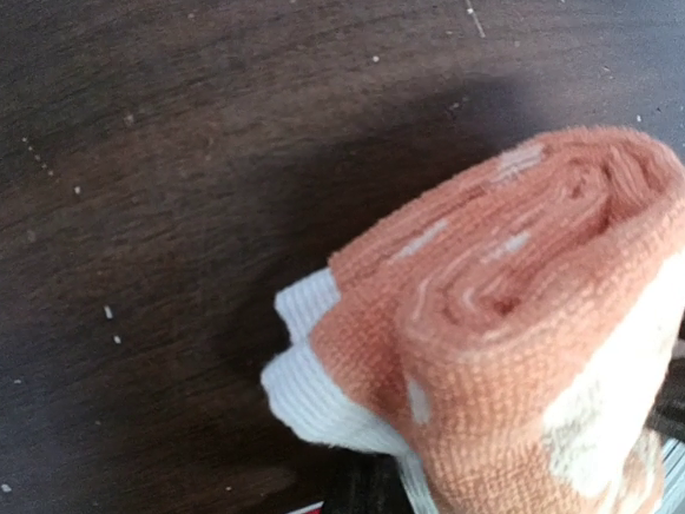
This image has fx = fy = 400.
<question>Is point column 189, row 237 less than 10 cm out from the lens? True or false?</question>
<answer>true</answer>
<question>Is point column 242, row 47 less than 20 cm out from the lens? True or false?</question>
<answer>true</answer>
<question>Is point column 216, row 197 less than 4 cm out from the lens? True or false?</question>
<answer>false</answer>
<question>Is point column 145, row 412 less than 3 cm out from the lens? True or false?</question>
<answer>false</answer>
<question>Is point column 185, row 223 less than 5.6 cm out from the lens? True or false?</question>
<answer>false</answer>
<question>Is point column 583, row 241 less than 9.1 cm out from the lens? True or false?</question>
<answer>true</answer>
